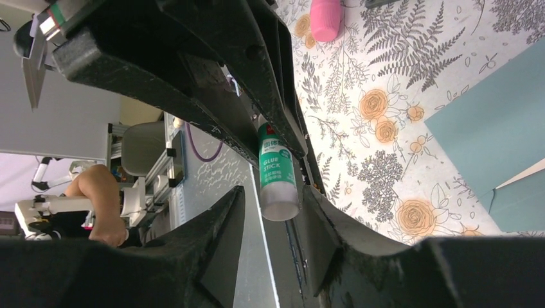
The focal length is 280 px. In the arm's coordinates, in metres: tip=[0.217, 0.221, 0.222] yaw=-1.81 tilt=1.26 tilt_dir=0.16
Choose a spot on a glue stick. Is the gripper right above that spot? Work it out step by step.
Glue stick: pixel (279, 202)
Going straight down, the gripper lands at: (273, 191)
Gap right in the image ≈ 0.010 m
Gap up in the image ≈ -0.006 m
Image right, in the arm's axes = (cos(yaw), sin(yaw)) = (cos(-1.81), sin(-1.81)) = (-0.237, -0.972)
Image up, in the arm's axes = (-sin(yaw), cos(yaw)) = (0.972, -0.237)
Move = gap right × image right + gap up × image up = 0.010 × (-0.237, -0.972) + (-0.006) × (0.972, -0.237) = (-0.008, -0.008) m
Target = tip + move = (0.217, 0.221) + (-0.008, -0.008) = (0.209, 0.213) m
Length of the move = √((-0.008)² + (-0.008)²) = 0.011 m
Lined up (within 0.02 m)? 0.011 < 0.02, so yes
